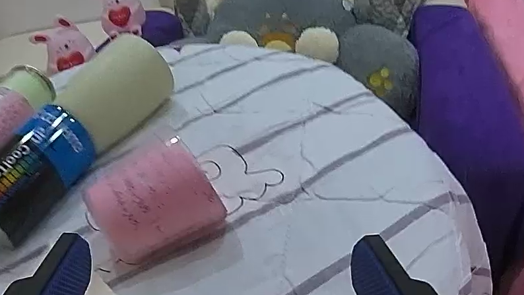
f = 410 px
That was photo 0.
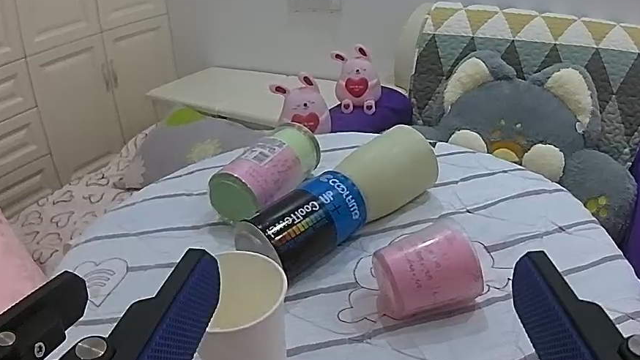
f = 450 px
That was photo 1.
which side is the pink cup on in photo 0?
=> Left.
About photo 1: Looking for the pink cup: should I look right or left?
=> Right.
